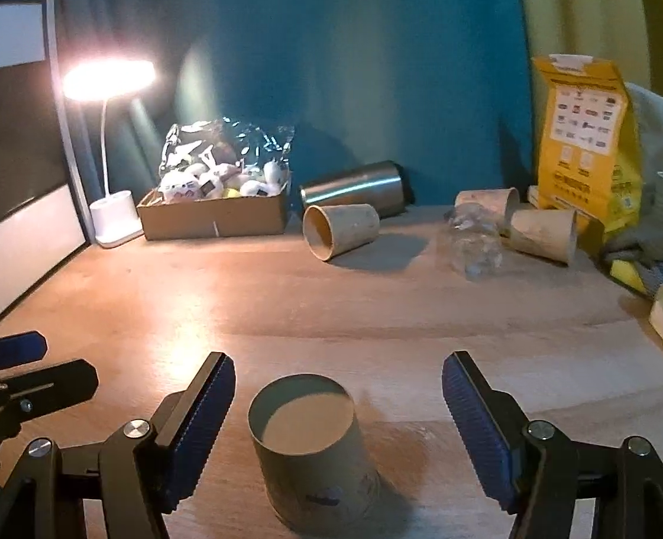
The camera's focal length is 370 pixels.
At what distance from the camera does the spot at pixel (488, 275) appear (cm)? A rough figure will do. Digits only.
40
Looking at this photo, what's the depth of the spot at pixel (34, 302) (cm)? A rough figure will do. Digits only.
42
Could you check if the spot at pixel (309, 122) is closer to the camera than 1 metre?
Yes
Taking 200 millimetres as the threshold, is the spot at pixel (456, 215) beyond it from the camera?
Yes
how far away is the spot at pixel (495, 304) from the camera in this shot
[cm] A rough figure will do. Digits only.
35
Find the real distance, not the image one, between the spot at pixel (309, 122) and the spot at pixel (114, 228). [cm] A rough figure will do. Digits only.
40
